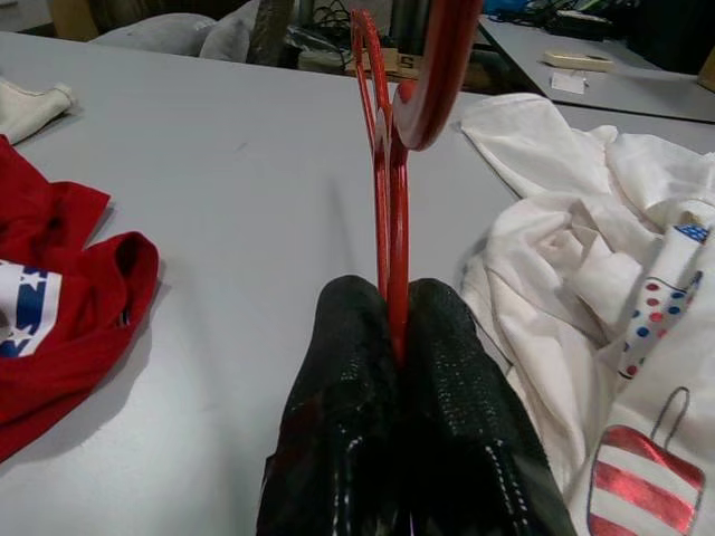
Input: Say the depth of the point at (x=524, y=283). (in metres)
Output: Approx. 0.273 m.
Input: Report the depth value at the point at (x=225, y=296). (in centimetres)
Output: Approx. 27.3 cm.
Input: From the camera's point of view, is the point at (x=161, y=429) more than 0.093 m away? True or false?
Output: True.
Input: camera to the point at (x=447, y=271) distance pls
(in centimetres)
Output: Approx. 31.3 cm.
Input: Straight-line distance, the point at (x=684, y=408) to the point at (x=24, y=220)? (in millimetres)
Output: Approx. 333 mm.
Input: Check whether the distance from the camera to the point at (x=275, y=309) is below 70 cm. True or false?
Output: True.
